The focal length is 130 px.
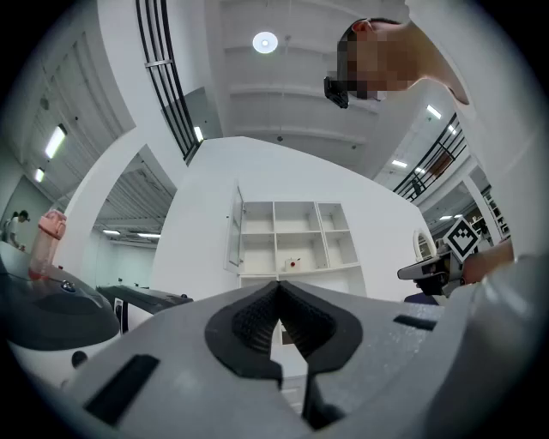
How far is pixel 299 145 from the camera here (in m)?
4.724

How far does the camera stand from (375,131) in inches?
146.07

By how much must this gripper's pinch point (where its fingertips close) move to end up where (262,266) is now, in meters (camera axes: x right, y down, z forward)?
(-0.135, 0.381, 1.024)

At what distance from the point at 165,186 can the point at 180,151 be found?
74.2 centimetres

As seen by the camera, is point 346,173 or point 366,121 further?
point 366,121

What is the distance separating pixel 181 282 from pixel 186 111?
2.719 m

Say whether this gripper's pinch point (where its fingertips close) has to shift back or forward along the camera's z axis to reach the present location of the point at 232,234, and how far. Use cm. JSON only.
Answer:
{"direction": "forward", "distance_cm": 68.3}

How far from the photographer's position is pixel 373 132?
3809 millimetres

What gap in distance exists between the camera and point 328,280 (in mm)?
1085

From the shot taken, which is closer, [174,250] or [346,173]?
[174,250]

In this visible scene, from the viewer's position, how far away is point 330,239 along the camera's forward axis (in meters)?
1.227

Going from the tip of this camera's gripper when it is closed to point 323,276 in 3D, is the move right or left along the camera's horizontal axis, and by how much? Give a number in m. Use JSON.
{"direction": "right", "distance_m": 0.436}

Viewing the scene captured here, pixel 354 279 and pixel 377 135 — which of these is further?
pixel 377 135

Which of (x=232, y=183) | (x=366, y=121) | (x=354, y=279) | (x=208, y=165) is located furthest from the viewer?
(x=366, y=121)

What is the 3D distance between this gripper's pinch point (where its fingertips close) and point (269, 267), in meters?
1.096

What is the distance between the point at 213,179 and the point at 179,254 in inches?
41.76

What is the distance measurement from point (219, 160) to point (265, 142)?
910 mm

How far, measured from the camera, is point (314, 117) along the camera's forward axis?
3733 millimetres

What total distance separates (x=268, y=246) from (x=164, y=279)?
3.713 feet

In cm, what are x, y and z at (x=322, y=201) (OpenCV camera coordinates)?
(46.2, -16.6, 122.9)

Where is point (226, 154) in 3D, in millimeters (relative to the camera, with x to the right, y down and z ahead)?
(-837, -1073, 1962)

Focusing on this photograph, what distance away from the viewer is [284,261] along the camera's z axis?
3.826 ft

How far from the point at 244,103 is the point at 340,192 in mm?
4248

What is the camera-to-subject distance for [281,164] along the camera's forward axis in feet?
6.134

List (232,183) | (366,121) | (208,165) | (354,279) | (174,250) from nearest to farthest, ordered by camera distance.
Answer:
(354,279) → (174,250) → (232,183) → (208,165) → (366,121)

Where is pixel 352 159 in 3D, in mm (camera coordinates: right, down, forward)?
(3459, -2652, 5040)

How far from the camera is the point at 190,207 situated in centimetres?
141.6
